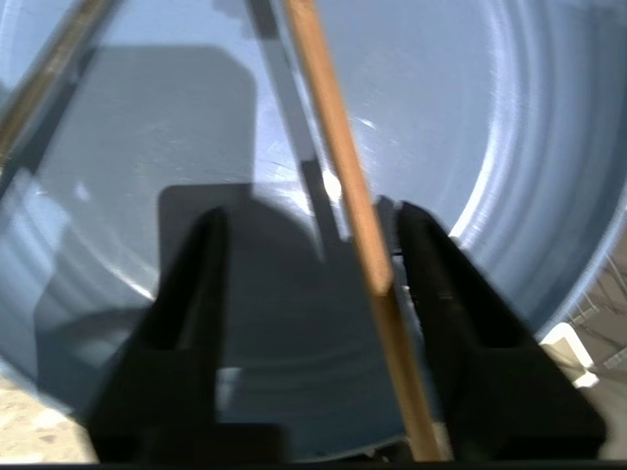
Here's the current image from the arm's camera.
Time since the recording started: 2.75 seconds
Not the pixel distance, the real one: how far is the point at (611, 148) from the point at (187, 156)? Reply in plain English. I get 122 mm.
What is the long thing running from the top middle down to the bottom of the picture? A thin orange-brown stick
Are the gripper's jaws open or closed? Open
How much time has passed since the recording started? 2.75 seconds
Find out if the plate @ (546, 131) is farther than 60 mm from the camera yes
Estimate the distance that separates the plate @ (546, 131) and the point at (490, 141). Reply in plain English. Around 15 mm.
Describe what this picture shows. A robot gripper's two dark fingers reach over a round blue dish with a thin orange-brown stick between them and another stick-like object at the upper left.
